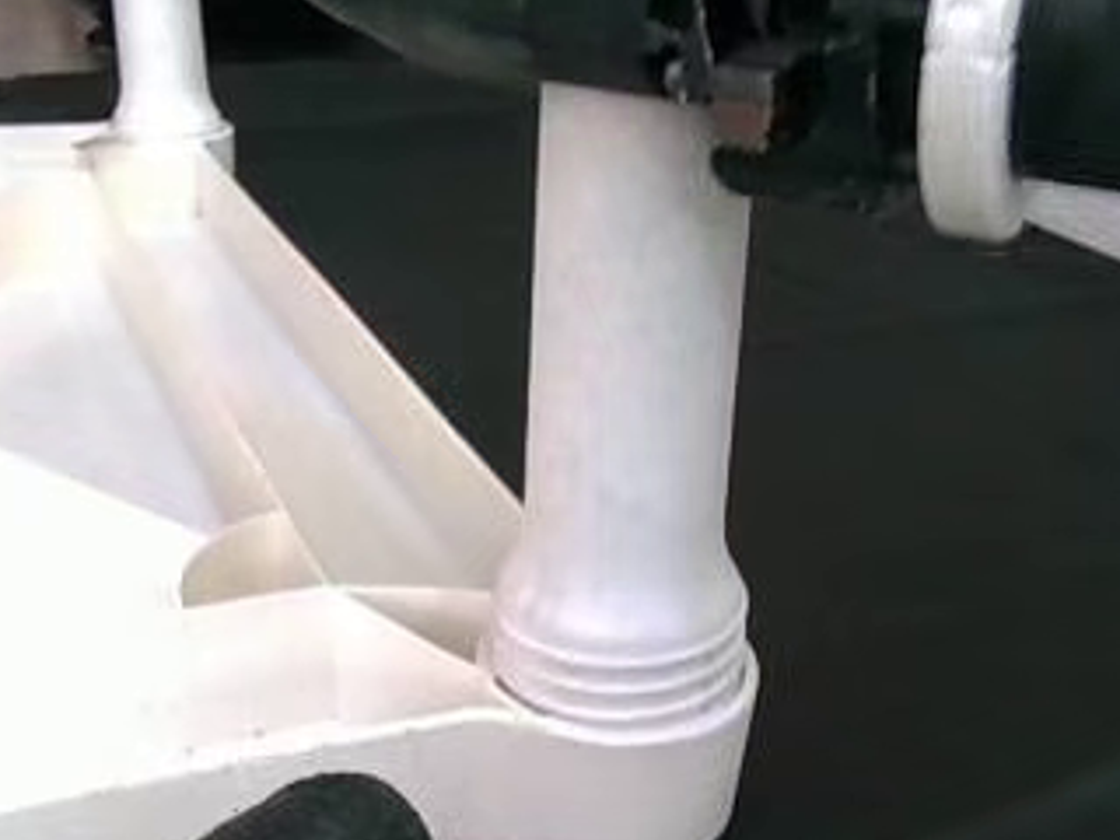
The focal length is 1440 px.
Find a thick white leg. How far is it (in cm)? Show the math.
Location: (621, 628)
Edges: (619, 99), (619, 729)
Size in the image = 729 - 99 = 630 px
Actual size ~ 10.2 cm
Depth = focal length * actual size / size in the image = 1440 * 10.2 / 630 = 23.3 cm
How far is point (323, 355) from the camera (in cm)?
42.2
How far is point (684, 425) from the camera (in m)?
0.24
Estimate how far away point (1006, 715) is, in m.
0.34
